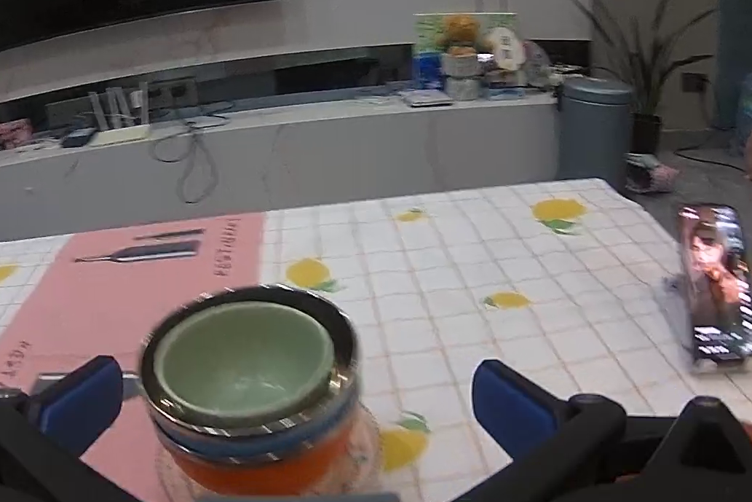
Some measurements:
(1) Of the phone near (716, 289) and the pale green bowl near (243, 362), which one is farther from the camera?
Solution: the phone
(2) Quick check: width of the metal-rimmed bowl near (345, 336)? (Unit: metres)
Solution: 0.120 metres
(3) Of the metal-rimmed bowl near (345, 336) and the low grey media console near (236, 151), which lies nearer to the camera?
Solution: the metal-rimmed bowl
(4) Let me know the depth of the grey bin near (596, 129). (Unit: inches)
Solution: 58.1 inches
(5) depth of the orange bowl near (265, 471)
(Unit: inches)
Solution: 10.2 inches
